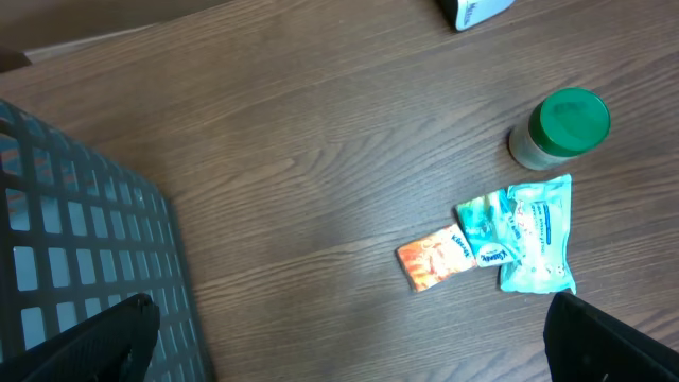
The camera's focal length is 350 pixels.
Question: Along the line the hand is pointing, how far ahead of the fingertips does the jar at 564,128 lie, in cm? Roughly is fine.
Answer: 25 cm

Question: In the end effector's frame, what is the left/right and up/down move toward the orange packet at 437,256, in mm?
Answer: 106 mm to the right, 156 mm down

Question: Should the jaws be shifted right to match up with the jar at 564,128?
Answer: yep

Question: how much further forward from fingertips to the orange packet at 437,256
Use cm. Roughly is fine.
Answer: 23 cm

